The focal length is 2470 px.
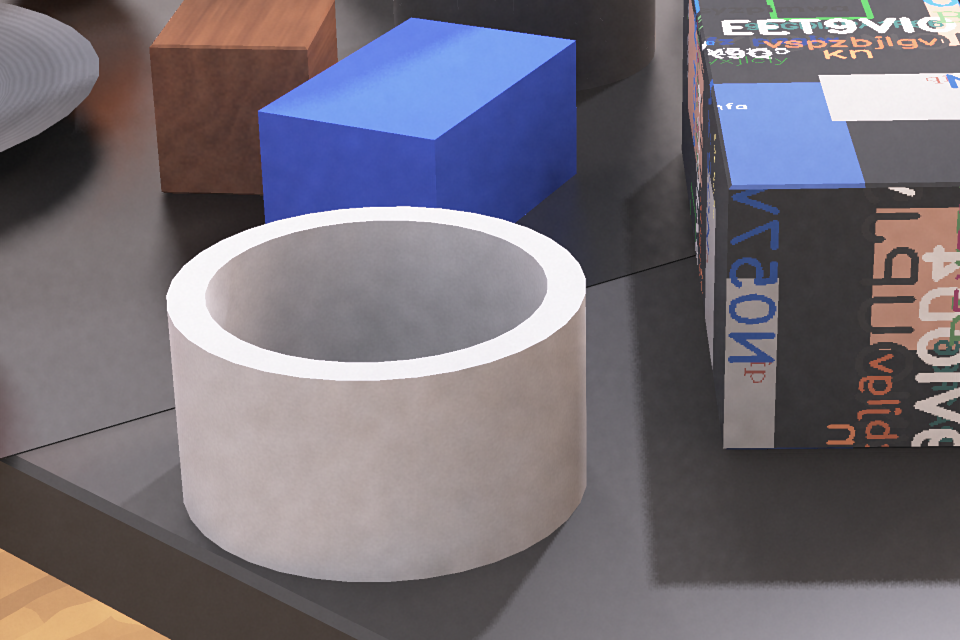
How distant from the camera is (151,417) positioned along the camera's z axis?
1.959 feet

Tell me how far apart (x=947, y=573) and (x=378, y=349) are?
0.15 m

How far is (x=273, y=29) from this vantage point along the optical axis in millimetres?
717

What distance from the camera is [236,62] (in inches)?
27.78

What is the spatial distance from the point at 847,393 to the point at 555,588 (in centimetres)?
9.1

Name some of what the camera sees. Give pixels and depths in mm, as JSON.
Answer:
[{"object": "block", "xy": [426, 125], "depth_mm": 655}]

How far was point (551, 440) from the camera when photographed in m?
0.53

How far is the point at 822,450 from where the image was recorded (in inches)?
22.60

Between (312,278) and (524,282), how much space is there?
0.05m

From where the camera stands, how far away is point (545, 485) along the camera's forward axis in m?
0.54

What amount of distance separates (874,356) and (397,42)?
0.21 meters

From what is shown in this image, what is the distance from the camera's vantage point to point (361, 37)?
0.85 m

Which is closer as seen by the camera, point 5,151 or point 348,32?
point 5,151

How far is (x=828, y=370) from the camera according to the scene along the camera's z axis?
1.851ft

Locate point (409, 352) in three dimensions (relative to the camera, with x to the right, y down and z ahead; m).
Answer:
(-0.017, 0.008, 0.596)

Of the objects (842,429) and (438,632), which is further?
(842,429)

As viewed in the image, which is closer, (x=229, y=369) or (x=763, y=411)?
(x=229, y=369)

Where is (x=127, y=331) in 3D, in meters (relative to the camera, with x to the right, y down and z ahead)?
(-0.092, 0.003, 0.641)
